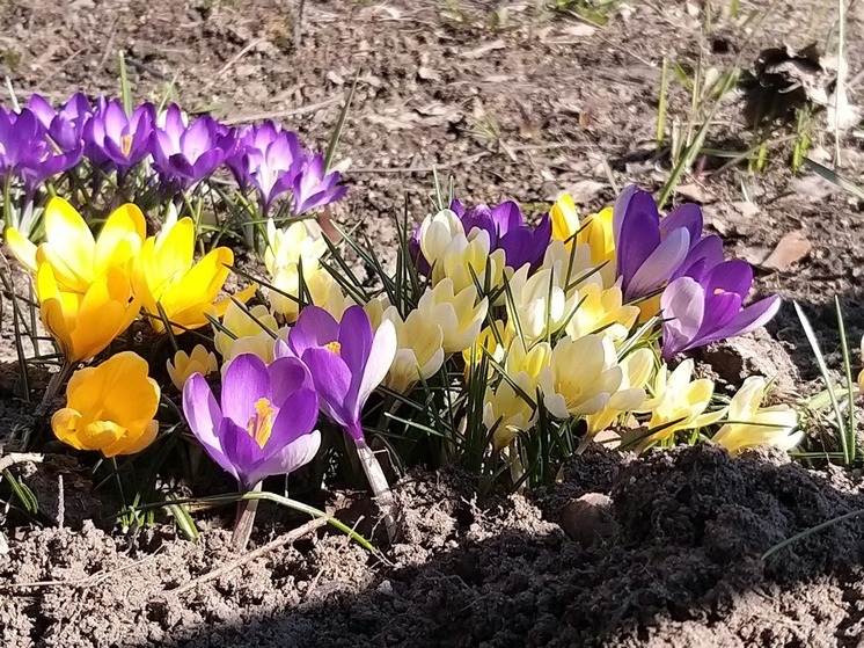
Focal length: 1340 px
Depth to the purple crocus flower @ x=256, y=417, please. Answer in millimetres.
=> 464
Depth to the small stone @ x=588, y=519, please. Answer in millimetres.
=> 471
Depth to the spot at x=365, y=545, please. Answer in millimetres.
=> 487
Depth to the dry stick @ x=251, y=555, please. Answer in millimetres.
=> 481
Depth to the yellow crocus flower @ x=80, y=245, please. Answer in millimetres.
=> 547
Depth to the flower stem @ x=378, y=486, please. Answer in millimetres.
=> 490
